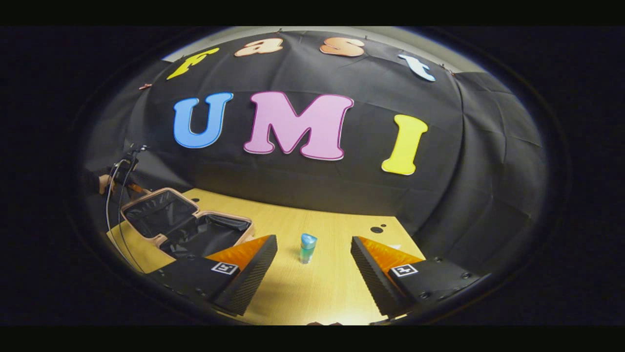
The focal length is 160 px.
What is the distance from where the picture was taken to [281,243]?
46.6cm

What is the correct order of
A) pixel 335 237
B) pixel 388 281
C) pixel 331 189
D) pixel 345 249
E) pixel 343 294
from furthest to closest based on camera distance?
pixel 331 189, pixel 335 237, pixel 345 249, pixel 343 294, pixel 388 281

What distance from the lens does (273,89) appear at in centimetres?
47.0

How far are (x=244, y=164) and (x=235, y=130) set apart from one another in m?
0.16

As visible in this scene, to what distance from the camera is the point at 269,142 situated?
1.783 feet

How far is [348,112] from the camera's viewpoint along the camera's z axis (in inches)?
19.72

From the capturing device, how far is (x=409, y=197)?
63.4cm

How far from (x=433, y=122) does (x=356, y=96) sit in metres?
0.38

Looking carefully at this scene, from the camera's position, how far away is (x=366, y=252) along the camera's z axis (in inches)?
4.23

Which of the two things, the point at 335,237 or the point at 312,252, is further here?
the point at 335,237

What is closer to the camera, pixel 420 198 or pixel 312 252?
pixel 312 252

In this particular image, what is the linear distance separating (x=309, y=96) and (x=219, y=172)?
524 millimetres

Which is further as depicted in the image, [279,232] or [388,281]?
[279,232]

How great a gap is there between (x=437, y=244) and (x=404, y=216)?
0.32m

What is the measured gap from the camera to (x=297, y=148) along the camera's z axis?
552 mm

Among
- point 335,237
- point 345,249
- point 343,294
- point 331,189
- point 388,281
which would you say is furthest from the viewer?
point 331,189

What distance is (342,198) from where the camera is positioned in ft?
2.12

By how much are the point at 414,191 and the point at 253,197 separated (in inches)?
29.54

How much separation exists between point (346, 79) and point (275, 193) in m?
0.60

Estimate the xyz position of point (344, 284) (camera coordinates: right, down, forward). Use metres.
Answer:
(0.081, 0.309, 0.316)

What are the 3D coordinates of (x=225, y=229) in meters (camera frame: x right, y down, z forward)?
(-0.302, 0.193, 0.450)

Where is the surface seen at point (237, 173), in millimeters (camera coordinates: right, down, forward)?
(-326, -32, 611)

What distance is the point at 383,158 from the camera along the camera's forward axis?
22.13 inches
